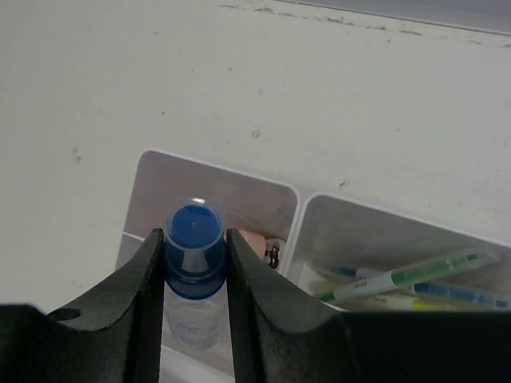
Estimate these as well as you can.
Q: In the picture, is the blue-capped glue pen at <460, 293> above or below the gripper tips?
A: below
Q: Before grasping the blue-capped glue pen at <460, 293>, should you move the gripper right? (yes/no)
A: yes
